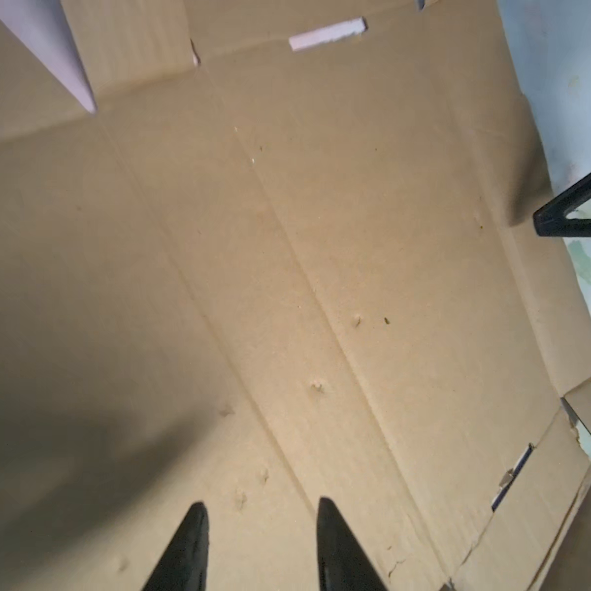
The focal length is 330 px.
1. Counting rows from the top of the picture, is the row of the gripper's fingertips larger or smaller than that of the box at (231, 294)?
Larger
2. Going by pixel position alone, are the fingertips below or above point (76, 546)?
Above
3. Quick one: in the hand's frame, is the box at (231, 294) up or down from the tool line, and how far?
Up by 3.5 cm
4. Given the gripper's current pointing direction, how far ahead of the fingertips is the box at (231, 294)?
Approx. 6.9 cm
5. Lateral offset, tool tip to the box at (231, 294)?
Left by 1.0 cm
